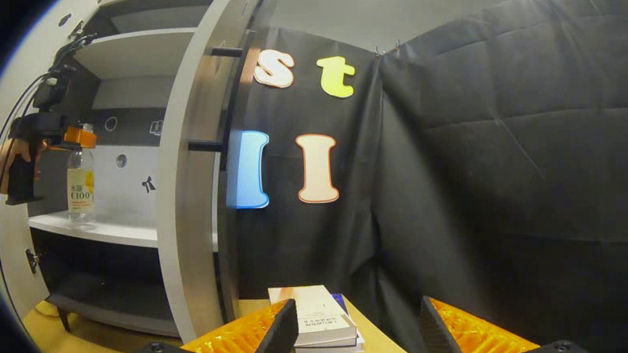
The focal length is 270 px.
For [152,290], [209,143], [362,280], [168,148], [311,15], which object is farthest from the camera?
[311,15]

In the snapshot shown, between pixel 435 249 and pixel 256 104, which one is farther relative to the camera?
pixel 256 104

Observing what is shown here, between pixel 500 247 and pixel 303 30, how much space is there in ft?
4.541

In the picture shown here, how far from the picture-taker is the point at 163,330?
14.91 inches

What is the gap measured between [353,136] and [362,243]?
52.8 cm

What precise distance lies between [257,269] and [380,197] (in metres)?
0.589

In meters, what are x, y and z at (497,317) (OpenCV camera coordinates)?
(0.551, 0.496, 0.523)

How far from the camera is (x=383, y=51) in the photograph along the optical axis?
126.3cm

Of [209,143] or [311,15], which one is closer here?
[209,143]

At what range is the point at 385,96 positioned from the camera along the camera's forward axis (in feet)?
3.741

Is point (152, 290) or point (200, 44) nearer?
point (200, 44)

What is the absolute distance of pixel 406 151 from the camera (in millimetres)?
966

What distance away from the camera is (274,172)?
91.5 centimetres

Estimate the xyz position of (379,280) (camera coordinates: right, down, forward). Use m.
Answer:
(0.264, 0.492, 0.963)

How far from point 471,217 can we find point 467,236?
7.3cm

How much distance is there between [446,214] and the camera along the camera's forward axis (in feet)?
2.512

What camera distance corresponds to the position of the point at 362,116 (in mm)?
1142

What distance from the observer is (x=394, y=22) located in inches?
46.88

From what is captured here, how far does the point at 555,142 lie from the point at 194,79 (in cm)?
78.4

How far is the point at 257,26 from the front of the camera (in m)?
0.424

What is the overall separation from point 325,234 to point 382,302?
16.28 inches

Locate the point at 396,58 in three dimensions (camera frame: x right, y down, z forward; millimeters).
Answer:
(383, -681, 1107)

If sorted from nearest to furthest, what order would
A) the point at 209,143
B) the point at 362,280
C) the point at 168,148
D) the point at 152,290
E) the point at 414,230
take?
the point at 168,148 < the point at 209,143 < the point at 152,290 < the point at 414,230 < the point at 362,280
